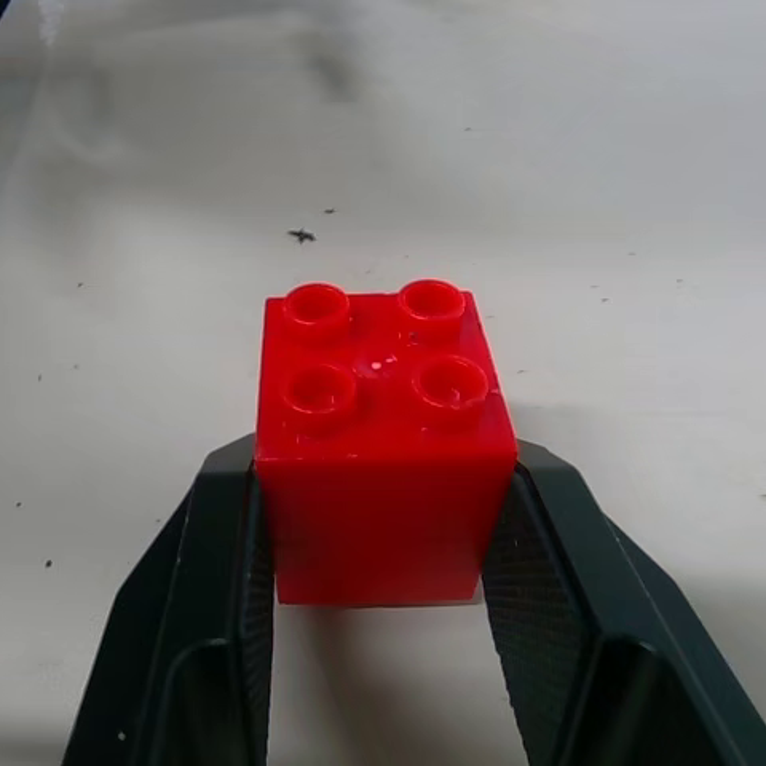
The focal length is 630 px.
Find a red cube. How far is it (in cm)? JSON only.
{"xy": [388, 447], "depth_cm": 7.4}
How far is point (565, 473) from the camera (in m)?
0.075
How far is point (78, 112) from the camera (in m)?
0.199
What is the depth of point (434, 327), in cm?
8.5
